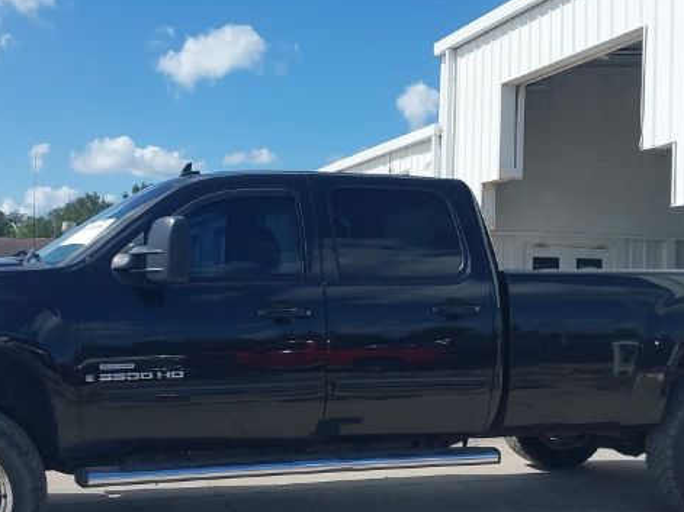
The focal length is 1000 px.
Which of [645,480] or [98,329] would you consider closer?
[98,329]

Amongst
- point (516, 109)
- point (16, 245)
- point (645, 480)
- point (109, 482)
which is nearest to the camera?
point (109, 482)

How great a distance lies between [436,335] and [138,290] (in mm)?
1691

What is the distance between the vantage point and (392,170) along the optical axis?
68.4 ft

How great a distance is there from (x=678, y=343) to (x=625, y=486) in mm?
1773

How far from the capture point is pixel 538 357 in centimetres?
592

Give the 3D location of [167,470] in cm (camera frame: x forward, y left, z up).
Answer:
(519, 91, -112)

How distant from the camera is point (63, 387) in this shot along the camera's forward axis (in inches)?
200

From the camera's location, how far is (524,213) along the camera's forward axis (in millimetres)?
17958

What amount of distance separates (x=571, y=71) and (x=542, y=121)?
0.98 meters

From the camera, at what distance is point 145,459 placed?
5385 millimetres

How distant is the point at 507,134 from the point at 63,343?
1161 cm

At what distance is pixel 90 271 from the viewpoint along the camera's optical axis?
522 centimetres

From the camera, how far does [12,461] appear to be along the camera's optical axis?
490 cm

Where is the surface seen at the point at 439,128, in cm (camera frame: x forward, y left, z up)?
(1787, -172, 227)

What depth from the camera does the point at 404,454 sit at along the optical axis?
5.71 metres

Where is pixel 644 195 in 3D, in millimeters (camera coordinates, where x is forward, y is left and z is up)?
(18707, -5564, 1123)

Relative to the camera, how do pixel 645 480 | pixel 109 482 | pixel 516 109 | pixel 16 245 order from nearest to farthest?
pixel 109 482, pixel 645 480, pixel 516 109, pixel 16 245

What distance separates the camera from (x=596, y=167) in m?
18.4

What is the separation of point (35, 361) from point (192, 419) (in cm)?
87

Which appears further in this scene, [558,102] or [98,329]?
[558,102]

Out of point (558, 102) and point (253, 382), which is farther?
point (558, 102)

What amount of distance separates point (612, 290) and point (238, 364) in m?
2.36
